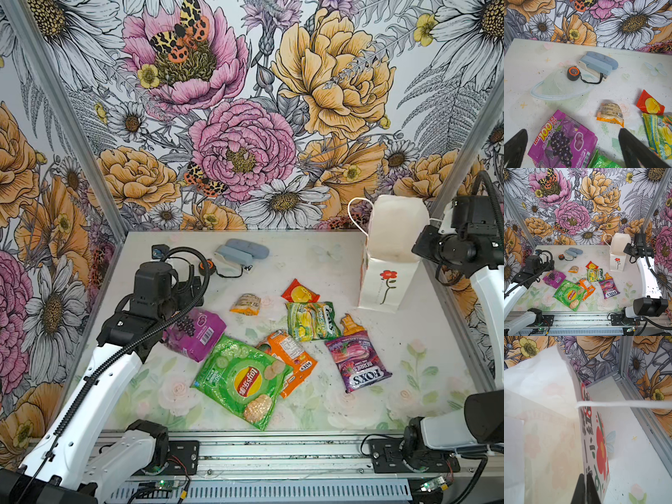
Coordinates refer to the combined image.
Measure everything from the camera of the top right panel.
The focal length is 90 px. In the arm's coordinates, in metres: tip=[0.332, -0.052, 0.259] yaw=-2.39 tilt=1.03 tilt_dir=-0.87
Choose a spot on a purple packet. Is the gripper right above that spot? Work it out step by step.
Purple packet: at (563, 143)
Going straight down, the gripper lands at: (567, 141)
Gap right in the image ~ -0.009 m
Gap up in the image ~ -0.005 m
Image right, in the arm's axes = (cos(yaw), sin(yaw)) = (cos(-2.39), sin(-2.39)) = (-0.731, -0.683)
Image up, in the arm's axes = (-sin(yaw), cos(yaw)) = (0.683, -0.731)
Move = gap right * image right + gap up * image up = -0.009 * (-0.731, -0.683) + (-0.005) * (0.683, -0.731) = (0.003, 0.010) m
New position = tip + move = (0.332, -0.052) + (0.003, 0.010) = (0.335, -0.042) m
Distance to move = sqrt(0.003**2 + 0.010**2) = 0.010 m
Lined up (within 0.02 m)? 0.010 < 0.02, so yes
